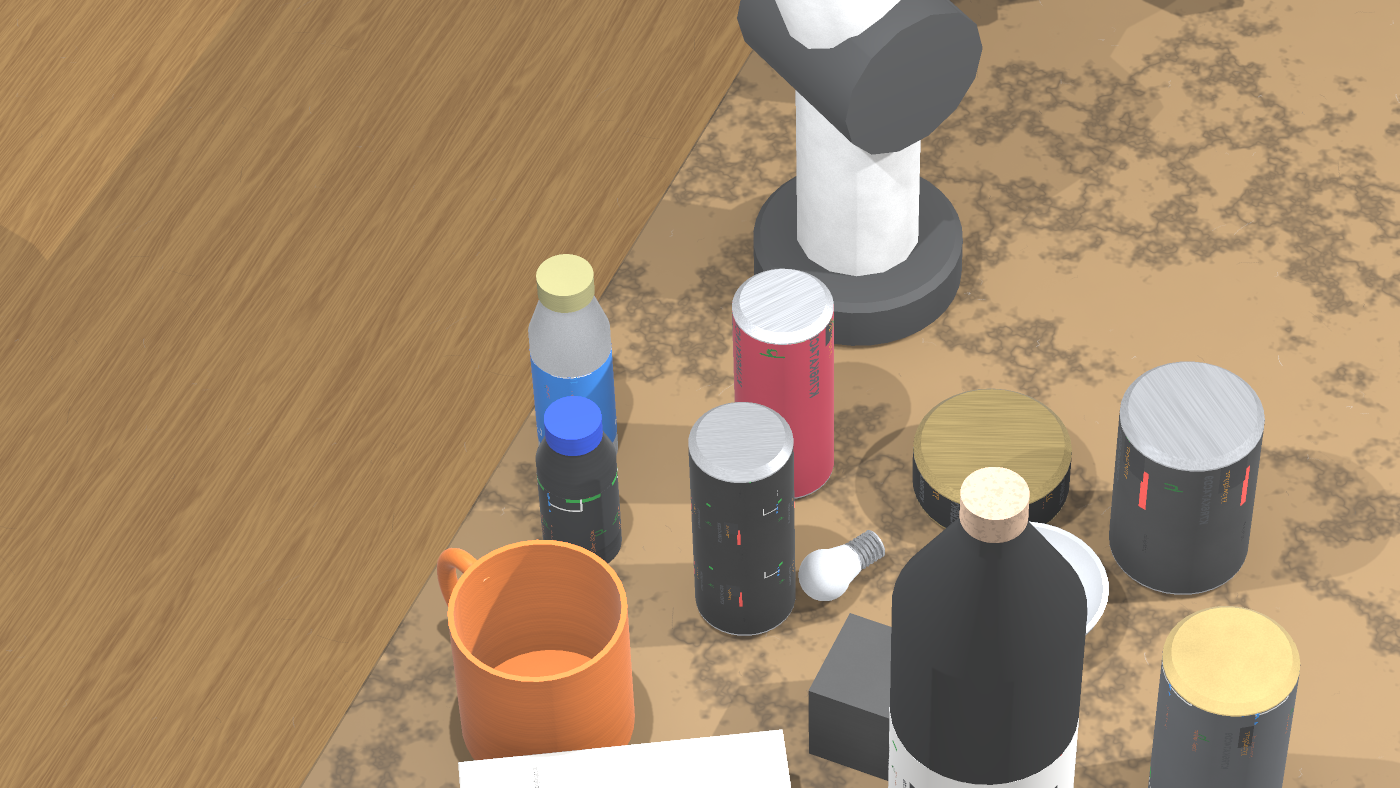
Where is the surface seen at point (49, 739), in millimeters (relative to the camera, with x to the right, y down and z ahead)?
(-470, 249, 2705)

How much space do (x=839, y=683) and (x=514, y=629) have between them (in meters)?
0.179

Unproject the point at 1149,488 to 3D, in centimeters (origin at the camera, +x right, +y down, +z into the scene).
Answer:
(23.1, 4.8, 192.2)

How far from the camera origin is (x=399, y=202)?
305.2 cm

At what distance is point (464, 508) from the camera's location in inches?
111.70

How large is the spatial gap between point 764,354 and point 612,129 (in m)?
1.182

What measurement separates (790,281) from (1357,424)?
33.8cm

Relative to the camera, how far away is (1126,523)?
1.959 m

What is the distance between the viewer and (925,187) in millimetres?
2135

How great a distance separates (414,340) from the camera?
9.684 ft

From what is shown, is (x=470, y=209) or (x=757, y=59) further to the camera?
(x=470, y=209)

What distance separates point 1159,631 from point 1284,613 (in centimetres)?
6.7

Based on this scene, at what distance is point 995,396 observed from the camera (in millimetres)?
2029

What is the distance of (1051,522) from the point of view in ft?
6.613

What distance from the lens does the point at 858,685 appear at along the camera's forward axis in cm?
188.0

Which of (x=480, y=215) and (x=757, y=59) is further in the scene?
(x=480, y=215)
